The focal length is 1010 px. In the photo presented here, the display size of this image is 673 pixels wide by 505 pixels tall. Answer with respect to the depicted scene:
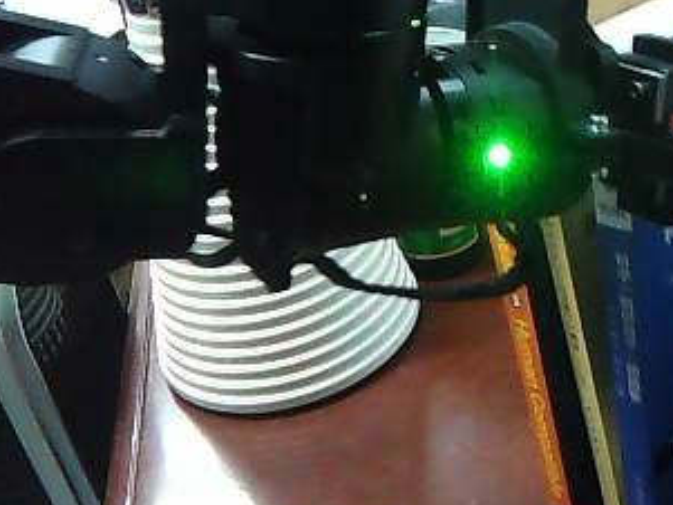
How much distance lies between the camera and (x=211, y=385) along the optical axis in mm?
613

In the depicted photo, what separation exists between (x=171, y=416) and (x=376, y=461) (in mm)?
143

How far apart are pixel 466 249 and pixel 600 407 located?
10.11 inches

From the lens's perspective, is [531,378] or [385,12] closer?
[385,12]

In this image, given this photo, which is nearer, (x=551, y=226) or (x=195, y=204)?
(x=195, y=204)

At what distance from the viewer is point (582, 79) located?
0.30 m

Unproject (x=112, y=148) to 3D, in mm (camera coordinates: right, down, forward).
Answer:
(-54, -25, 251)

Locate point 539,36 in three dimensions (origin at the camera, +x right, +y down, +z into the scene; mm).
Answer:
(62, -66, 305)

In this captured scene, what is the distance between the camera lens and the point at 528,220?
0.31 metres

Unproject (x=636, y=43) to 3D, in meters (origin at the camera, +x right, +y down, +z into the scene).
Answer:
(0.096, -0.067, 0.314)

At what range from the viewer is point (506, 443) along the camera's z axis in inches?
21.46

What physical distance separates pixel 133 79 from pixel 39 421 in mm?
402

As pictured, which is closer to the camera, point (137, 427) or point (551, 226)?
point (551, 226)

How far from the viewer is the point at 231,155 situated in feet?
0.89

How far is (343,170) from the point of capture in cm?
26.4

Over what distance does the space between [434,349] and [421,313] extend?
40 millimetres

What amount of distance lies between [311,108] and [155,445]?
0.40 metres

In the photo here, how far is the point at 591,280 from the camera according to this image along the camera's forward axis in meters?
0.40

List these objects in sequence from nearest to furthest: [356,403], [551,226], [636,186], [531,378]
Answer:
[636,186] → [551,226] → [531,378] → [356,403]

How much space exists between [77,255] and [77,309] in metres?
0.42

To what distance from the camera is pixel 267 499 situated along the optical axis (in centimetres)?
55.7

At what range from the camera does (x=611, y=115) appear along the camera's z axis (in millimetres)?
310

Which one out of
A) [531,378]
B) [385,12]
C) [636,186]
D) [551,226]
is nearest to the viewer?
[385,12]
